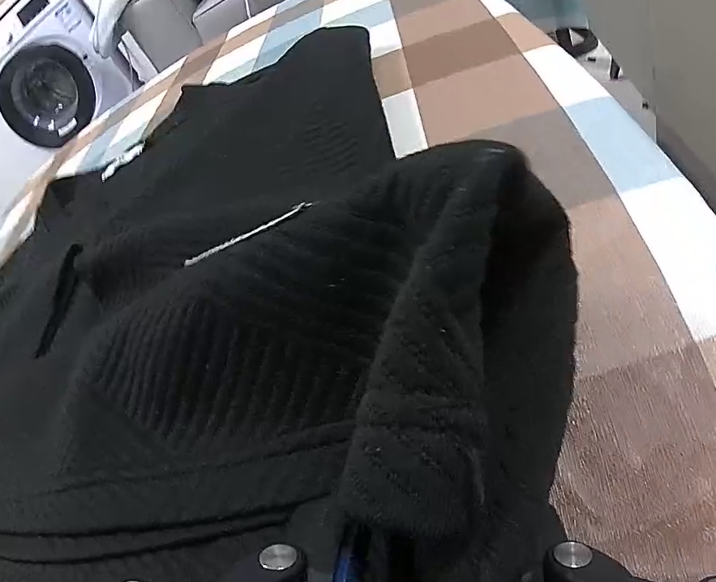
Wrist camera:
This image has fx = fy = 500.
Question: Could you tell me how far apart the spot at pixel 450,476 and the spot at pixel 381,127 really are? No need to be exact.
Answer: approximately 0.20 m

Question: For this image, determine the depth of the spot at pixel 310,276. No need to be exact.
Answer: approximately 0.16 m

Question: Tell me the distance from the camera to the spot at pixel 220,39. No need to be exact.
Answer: approximately 0.59 m

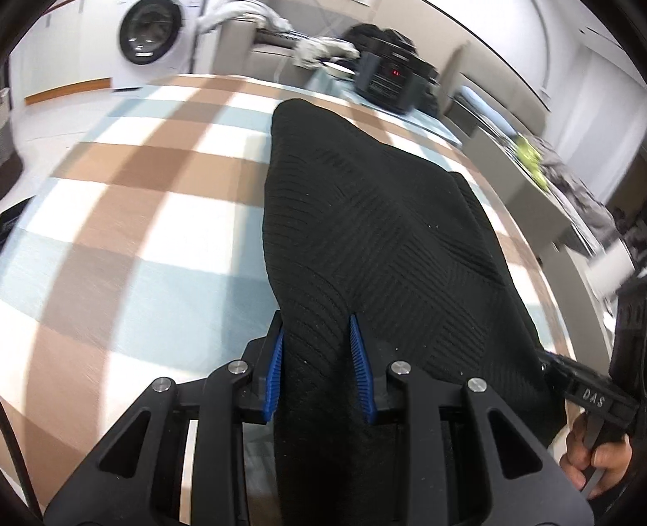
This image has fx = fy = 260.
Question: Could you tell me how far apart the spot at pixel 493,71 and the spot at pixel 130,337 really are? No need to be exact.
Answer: approximately 3.77 m

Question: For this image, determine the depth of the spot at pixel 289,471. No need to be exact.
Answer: approximately 0.08 m

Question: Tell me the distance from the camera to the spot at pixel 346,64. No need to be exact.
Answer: approximately 1.11 m

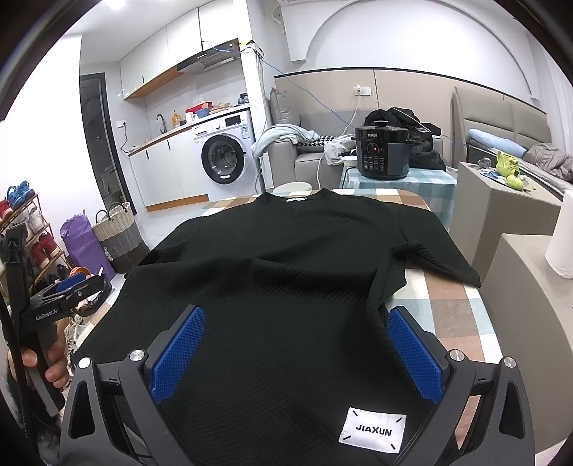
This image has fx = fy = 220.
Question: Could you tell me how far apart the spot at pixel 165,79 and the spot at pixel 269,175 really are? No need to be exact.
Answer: approximately 2.40 m

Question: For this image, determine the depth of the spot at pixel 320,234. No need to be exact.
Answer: approximately 0.43 m

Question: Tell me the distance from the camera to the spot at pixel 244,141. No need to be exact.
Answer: approximately 2.00 m

